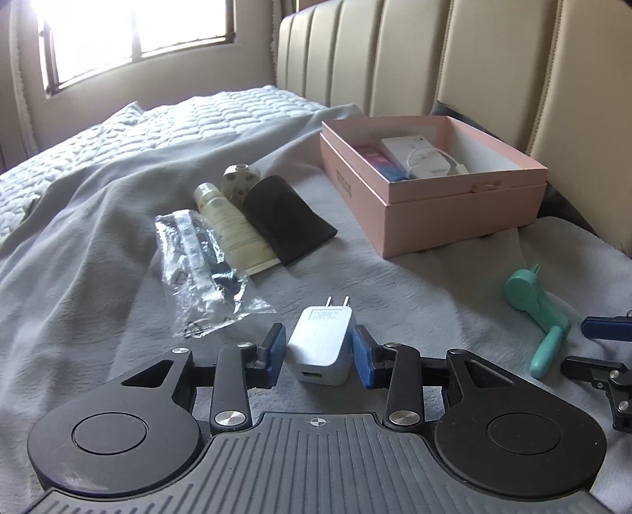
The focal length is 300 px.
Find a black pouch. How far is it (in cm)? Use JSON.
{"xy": [284, 218], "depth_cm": 23.9}
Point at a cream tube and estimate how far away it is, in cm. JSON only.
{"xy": [233, 225], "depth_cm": 24.9}
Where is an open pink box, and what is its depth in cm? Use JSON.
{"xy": [431, 185], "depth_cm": 20.6}
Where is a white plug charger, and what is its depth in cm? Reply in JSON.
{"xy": [321, 344], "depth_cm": 13.5}
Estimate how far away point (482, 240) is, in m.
0.250
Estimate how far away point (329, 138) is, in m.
0.321
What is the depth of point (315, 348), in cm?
13.3
